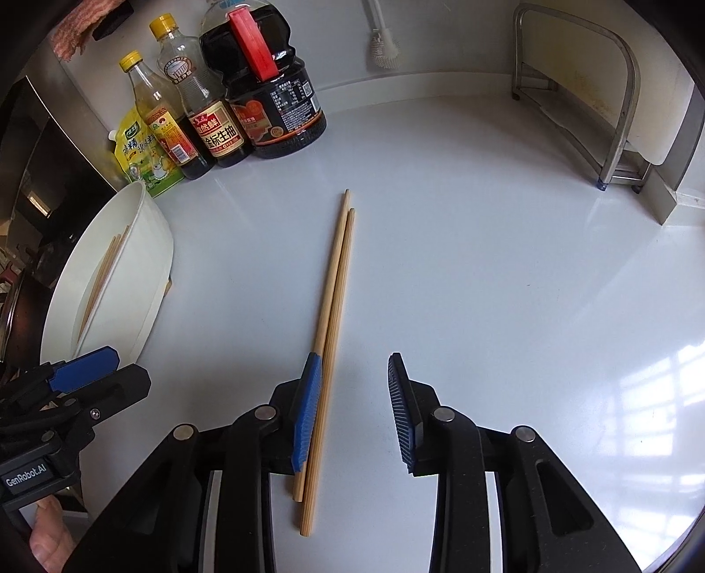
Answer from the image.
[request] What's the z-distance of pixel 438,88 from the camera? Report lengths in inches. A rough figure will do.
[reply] 11 inches, roughly.
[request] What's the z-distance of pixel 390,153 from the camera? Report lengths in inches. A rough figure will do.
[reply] 10 inches, roughly.
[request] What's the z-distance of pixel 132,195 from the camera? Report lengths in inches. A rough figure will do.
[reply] 10 inches, roughly.
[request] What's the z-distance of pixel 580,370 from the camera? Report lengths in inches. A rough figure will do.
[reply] 5 inches, roughly.
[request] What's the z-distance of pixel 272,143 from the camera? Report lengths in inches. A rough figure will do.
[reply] 11 inches, roughly.
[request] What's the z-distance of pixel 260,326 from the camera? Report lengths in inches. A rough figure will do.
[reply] 7 inches, roughly.
